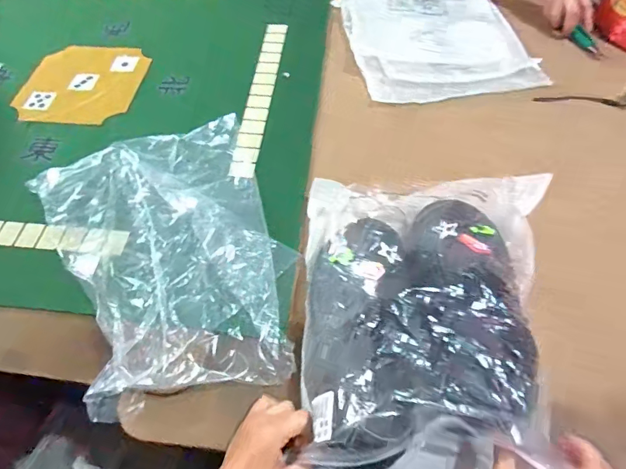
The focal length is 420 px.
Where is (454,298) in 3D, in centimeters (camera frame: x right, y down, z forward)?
(13.3, 6.0, 39.7)

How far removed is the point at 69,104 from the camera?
27.56 inches

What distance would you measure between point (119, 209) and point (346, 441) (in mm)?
422

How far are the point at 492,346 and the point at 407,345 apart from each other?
0.261 feet

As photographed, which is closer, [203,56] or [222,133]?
[222,133]

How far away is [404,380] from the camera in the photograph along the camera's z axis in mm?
360

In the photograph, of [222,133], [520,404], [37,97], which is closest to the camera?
[520,404]

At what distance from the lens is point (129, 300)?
490mm

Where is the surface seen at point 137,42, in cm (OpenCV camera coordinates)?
(-37.8, -41.4, 88.6)

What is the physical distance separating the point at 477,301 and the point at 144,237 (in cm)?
41.5

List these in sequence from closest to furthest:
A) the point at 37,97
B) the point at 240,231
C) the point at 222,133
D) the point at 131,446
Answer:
the point at 240,231, the point at 222,133, the point at 37,97, the point at 131,446

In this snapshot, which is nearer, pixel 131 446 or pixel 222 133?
pixel 222 133

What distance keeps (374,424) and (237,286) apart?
0.774 ft

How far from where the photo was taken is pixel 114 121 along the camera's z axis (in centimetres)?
69.3

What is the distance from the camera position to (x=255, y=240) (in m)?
0.548

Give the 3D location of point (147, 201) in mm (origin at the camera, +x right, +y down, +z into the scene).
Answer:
(-228, -45, 567)

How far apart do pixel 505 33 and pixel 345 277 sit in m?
0.600

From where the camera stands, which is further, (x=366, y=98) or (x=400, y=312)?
(x=366, y=98)

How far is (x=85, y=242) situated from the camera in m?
0.520

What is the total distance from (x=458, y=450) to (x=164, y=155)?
1.743 ft

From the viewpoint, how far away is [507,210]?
50.0 cm

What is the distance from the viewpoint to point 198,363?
44.3 centimetres

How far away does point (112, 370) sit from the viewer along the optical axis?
0.424m
